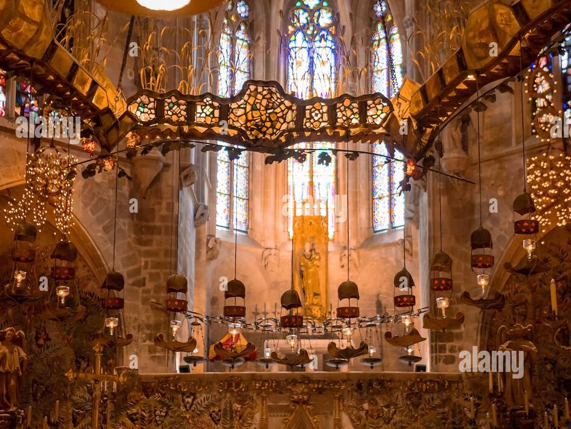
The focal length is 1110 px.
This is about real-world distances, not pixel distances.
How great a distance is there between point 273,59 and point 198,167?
5.08 m

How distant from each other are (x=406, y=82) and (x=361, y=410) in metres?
7.96

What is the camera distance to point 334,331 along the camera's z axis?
65.8 feet

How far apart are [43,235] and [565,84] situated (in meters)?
9.57

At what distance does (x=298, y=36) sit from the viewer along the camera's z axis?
91.4ft

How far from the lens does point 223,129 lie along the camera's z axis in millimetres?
10402

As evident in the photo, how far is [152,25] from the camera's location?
403 inches

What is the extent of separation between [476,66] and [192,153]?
42.2 ft

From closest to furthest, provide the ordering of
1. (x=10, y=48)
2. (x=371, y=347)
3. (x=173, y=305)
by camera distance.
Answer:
(x=10, y=48) < (x=173, y=305) < (x=371, y=347)

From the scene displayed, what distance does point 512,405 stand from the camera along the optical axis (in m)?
14.7

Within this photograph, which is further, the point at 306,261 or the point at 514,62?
the point at 306,261

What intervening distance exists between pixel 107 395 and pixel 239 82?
453 inches

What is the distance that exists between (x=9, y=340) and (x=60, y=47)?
6852 mm

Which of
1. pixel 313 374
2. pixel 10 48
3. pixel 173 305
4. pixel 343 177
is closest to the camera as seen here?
pixel 10 48

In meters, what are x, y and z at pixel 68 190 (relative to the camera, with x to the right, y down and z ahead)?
(-2.73, -0.30, 14.01)

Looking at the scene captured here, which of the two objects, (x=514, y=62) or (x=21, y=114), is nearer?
(x=514, y=62)

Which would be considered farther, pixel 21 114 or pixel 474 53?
pixel 21 114

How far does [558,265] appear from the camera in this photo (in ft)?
62.5

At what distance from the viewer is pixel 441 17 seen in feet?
33.2

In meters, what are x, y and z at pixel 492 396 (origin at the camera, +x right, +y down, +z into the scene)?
(2.75, 2.41, 14.57)

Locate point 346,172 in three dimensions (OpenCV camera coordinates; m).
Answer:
(1.47, -1.01, 26.46)

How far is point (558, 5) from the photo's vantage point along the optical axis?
8494 mm

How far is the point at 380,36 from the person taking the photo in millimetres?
26264
